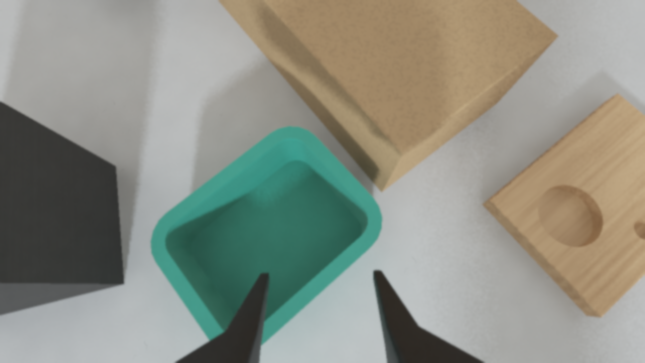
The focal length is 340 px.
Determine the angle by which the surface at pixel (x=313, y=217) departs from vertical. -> 90 deg
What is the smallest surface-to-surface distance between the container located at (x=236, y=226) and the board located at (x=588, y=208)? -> 6.6 cm
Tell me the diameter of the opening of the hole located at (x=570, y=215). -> 3.5 cm
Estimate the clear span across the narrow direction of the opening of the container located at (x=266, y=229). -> 6.2 cm
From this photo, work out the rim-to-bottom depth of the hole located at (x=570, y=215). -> 0.8 cm
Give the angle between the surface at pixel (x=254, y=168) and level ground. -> 90 deg
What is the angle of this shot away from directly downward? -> 17 deg
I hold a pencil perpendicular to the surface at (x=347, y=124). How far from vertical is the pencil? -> 90 deg
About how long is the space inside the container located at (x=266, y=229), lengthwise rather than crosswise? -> 8.3 cm
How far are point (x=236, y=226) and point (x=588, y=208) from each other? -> 20.1 cm
